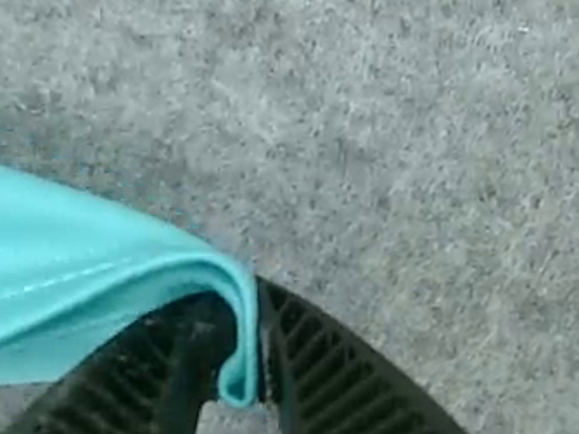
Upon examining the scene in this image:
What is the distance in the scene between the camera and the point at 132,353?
114mm

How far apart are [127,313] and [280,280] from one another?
3.3 cm

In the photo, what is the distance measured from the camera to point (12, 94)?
14.5 centimetres

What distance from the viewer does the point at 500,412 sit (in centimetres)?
17.3

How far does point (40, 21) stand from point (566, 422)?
0.139m

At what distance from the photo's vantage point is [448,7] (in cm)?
16.6

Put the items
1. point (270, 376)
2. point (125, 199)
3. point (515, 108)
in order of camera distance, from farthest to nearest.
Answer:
point (515, 108)
point (125, 199)
point (270, 376)

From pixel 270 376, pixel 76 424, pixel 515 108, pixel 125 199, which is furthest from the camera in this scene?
pixel 515 108

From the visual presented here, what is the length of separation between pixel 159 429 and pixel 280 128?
0.074 meters

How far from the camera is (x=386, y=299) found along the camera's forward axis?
0.540 ft

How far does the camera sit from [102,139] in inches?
5.87

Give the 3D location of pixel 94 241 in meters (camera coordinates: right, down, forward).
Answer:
(-0.035, 0.004, 0.137)

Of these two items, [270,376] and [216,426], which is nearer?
[270,376]

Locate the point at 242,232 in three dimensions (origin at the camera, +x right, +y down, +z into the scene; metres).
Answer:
(-0.009, 0.003, 0.156)

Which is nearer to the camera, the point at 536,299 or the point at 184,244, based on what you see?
the point at 184,244

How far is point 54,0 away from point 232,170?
46 mm

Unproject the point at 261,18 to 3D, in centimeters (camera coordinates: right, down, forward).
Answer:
(-0.6, -4.0, 15.6)

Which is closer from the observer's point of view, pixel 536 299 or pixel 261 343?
pixel 261 343

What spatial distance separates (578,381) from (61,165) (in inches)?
4.76

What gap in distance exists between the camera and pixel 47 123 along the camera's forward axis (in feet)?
0.480

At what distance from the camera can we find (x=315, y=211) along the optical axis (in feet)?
0.524

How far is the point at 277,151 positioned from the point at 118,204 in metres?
0.035

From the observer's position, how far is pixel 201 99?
0.154 m
